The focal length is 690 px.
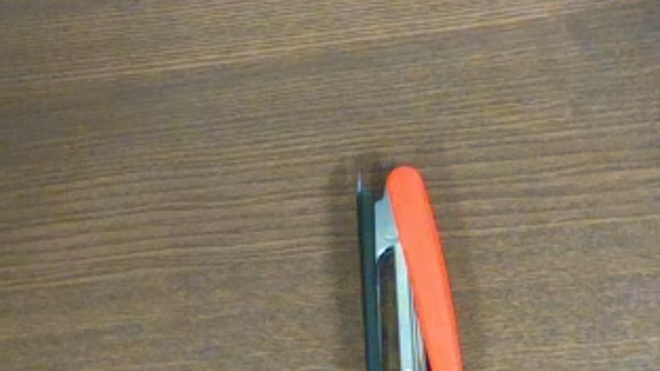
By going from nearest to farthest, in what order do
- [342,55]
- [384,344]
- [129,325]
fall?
[384,344]
[129,325]
[342,55]

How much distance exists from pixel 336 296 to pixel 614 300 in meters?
0.12

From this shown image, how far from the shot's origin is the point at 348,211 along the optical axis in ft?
1.07

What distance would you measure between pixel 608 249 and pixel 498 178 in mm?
58

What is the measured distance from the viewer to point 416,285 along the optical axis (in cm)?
28.9

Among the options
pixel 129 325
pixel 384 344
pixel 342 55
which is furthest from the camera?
pixel 342 55

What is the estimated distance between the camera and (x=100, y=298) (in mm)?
332

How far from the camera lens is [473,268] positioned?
1.012 ft

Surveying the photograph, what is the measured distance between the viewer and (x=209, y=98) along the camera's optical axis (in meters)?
0.36

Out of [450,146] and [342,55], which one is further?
[342,55]

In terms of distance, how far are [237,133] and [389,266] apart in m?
0.10

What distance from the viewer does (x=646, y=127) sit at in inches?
12.42

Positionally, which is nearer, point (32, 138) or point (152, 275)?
point (152, 275)

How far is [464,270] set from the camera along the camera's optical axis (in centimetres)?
30.9

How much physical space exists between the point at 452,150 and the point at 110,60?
187 millimetres

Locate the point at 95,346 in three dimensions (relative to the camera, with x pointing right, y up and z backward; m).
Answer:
(-0.113, -0.078, -0.325)

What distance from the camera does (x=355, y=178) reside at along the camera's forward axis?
330 millimetres

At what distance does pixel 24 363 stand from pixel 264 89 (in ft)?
0.59

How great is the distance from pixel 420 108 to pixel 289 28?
81 millimetres

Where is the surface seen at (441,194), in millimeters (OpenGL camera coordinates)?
(52, -5, -321)

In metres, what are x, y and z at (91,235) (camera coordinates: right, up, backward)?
(-0.119, -0.025, -0.343)

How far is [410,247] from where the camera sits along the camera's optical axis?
11.55 inches

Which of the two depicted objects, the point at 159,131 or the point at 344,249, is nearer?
the point at 344,249
